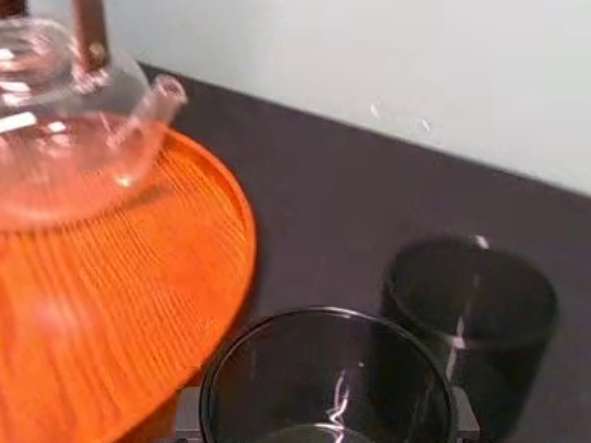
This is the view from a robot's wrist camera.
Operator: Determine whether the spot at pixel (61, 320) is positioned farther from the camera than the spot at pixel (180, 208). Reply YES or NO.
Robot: NO.
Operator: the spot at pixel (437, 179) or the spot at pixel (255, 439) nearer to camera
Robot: The spot at pixel (255, 439).
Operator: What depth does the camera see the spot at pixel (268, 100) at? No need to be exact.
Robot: 20 inches.
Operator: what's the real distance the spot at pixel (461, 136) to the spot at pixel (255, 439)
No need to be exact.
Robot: 13 inches.
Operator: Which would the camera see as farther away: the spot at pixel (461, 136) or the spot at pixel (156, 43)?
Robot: The spot at pixel (156, 43).
